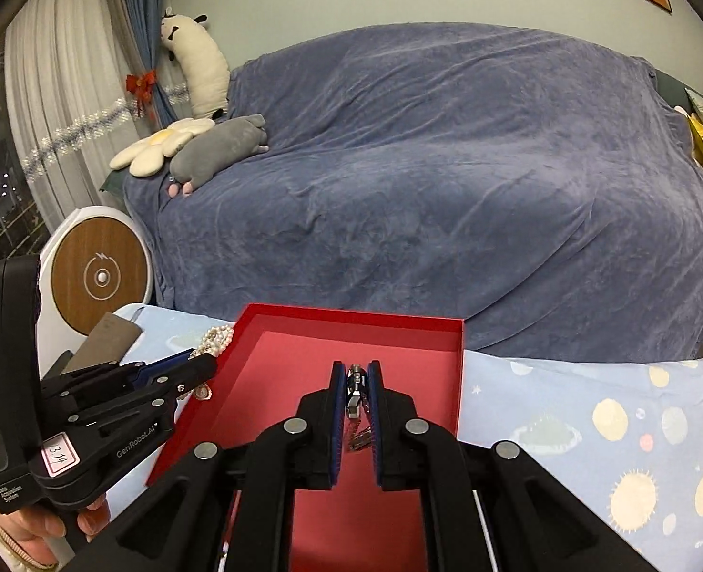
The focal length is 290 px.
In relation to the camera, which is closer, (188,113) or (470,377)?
(470,377)

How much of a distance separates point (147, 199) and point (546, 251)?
4.354ft

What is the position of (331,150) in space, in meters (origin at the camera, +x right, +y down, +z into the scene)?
(-0.071, -0.463, 0.924)

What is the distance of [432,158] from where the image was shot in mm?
691

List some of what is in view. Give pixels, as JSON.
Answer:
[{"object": "child-like planet-print cloth", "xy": [617, 412]}]

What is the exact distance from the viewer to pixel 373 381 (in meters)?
0.105

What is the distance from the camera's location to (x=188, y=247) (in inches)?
36.64

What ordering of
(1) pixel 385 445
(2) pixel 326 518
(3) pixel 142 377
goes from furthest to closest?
(2) pixel 326 518
(3) pixel 142 377
(1) pixel 385 445

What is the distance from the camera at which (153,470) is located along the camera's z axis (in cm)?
17.9

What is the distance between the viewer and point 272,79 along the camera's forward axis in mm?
1085

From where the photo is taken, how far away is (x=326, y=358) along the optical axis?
31.1cm

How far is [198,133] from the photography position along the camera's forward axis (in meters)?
0.964

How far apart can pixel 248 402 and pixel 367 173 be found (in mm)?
602

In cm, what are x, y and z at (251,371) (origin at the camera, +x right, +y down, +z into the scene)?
(-11.5, 9.7, 31.2)

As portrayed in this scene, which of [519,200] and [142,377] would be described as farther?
[519,200]

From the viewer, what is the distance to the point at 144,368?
0.159m

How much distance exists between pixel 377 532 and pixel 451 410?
0.126 m

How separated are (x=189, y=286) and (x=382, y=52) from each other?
1174 mm
